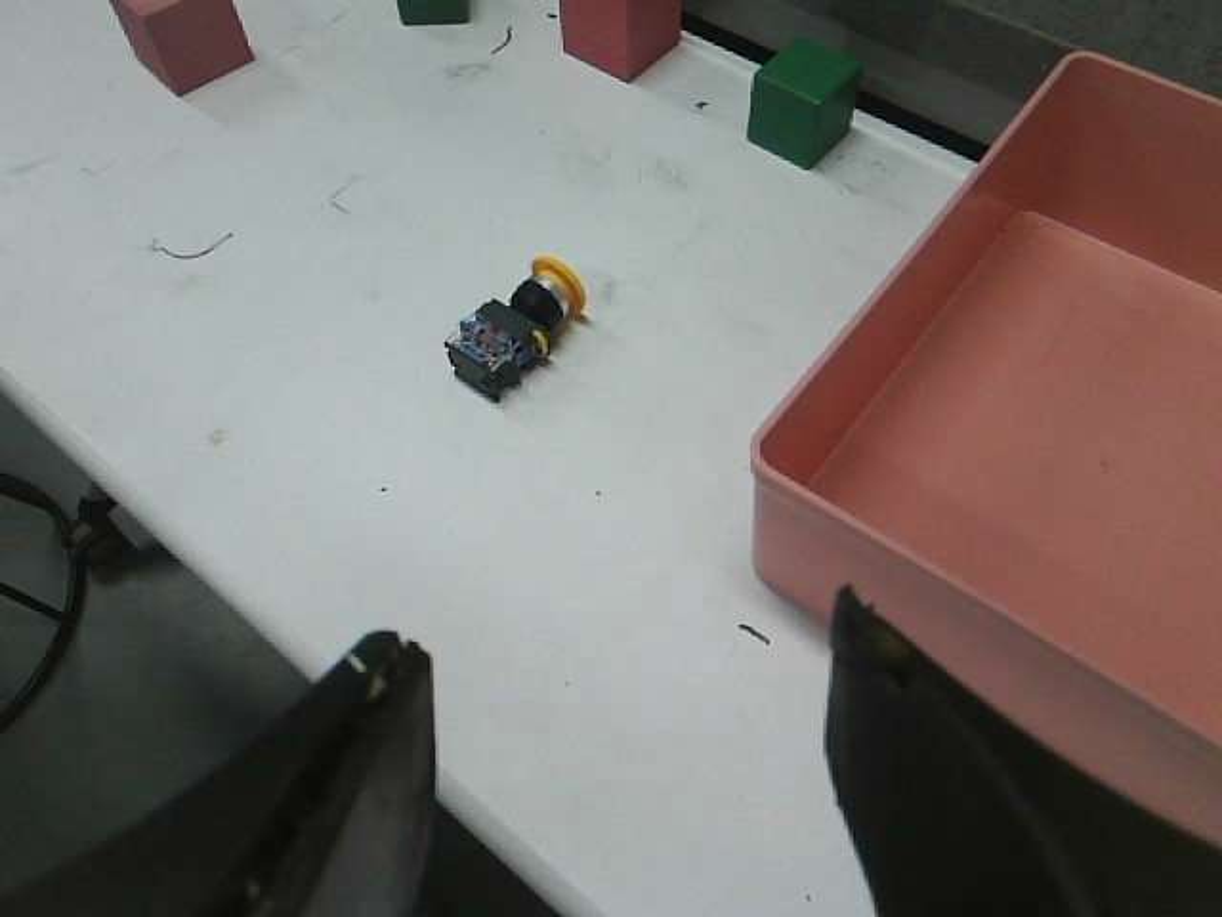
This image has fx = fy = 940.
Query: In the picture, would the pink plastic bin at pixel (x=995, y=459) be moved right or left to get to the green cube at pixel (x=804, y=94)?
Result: left
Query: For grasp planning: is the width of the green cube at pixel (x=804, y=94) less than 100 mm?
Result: yep
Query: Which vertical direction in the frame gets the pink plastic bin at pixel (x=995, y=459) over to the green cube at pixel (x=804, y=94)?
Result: up
